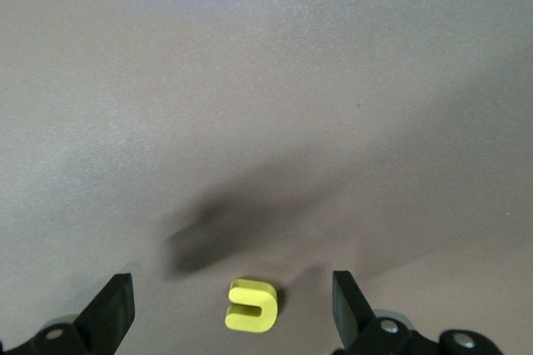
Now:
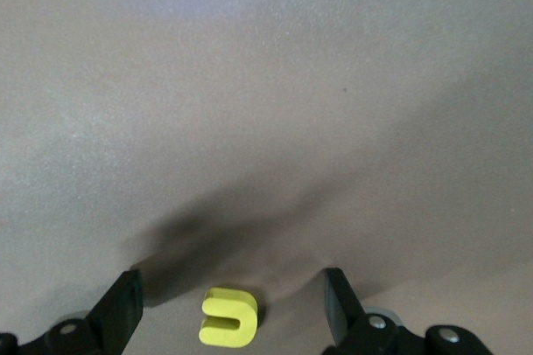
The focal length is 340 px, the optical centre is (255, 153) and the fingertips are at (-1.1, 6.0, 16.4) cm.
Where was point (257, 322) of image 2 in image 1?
[277, 309]
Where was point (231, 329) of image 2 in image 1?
[254, 315]
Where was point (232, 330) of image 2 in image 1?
[254, 316]
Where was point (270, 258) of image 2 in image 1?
[287, 250]
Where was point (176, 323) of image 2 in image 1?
[204, 310]
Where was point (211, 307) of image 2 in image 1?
[236, 296]
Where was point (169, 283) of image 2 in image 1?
[198, 273]
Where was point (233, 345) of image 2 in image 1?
[255, 330]
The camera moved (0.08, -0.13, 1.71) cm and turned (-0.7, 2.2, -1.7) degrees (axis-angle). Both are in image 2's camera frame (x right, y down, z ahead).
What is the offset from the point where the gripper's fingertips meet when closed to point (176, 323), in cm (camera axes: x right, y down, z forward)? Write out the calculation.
In image 1: (204, 310)
Lens distortion: small
With the camera's turn undone = (204, 310) rotated by (0.7, -2.2, 1.7) degrees = (186, 304)
Shift in y = 304 − 323 = -19 px
Pixels from centre = 304 − 153 = 151 px
Depth = (focal length × move down − pixels from centre × move ahead) ÷ shift = (340 × (-0.13) − 151 × 1.71) ÷ (-19) = (-44.2 − 258.21) ÷ (-19) = -302.41 ÷ (-19) = 15.9 cm
Right of the camera ≈ -3.8 cm
Down from the camera ≈ 8.1 cm
From the fingertips = (right, down, depth) − fingertips = (-3.8, 8.1, 15.9) − (-1.1, 6.0, 16.4) = (-2.7, 2.1, -0.5) cm
Between the fingers? no
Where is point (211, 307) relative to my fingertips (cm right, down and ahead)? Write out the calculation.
In image 1: (236, 296)
Lens distortion: small, but there's too little parallax to triangulate reliably
Depth by eye ≈ 14.2 cm
Right of the camera = (x − centre x) × depth ÷ focal length = (211 − 255) × 14.2 ÷ 340 = -1.8 cm
Down from the camera = (y − centre y) × depth ÷ focal length = (307 − 153) × 14.2 ÷ 340 = 6.4 cm
From the fingertips = (right, down, depth) − fingertips = (-1.8, 6.4, 14.2) − (-1.1, 6.0, 16.4) = (-0.7, 0.4, -2.2) cm
Between the fingers? yes
